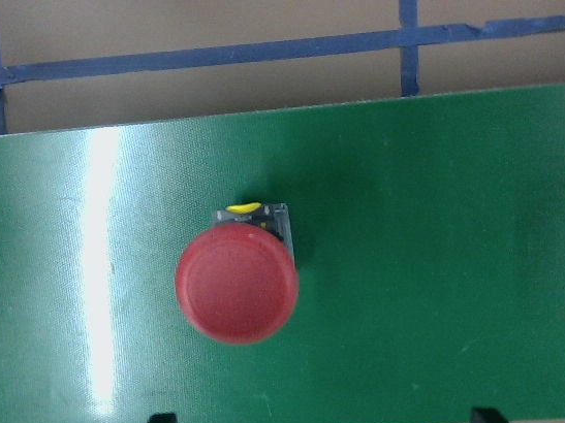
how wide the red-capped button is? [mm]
I'd say 46 mm.
